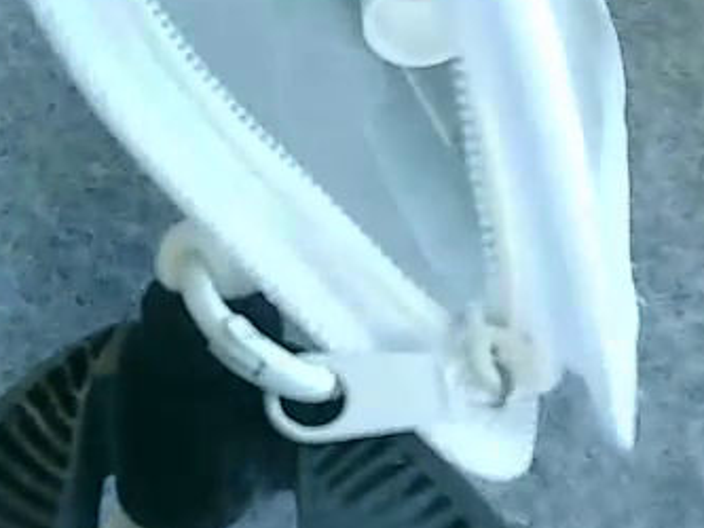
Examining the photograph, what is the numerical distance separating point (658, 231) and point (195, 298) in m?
0.172

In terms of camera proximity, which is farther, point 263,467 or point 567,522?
point 567,522

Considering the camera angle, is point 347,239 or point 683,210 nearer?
point 347,239

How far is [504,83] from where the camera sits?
0.287 feet

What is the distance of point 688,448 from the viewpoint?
221 mm

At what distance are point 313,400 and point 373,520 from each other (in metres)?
0.013

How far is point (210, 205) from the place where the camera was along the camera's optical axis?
0.300 ft

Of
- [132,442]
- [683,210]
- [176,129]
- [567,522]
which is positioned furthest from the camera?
[683,210]

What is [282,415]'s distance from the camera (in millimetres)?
101

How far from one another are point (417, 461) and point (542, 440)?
0.120m

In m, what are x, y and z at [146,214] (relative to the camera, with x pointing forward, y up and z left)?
(0.218, 0.011, 0.048)

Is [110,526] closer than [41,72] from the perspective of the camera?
Yes

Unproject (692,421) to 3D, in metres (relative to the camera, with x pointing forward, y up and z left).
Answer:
(0.225, -0.034, -0.075)

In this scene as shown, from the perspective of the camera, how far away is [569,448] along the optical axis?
215 mm

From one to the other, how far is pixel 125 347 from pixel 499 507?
0.375 feet

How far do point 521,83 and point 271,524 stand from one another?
13.0 centimetres

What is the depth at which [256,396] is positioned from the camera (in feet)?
0.361

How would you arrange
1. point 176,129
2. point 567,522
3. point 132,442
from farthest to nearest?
point 567,522
point 132,442
point 176,129

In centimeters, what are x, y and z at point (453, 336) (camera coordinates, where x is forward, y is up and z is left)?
(9.9, -0.7, -1.0)

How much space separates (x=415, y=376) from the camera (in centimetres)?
9.8

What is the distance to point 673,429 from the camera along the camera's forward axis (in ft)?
0.731

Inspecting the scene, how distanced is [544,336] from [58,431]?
5.1 centimetres

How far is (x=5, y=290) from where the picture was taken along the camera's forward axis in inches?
7.96
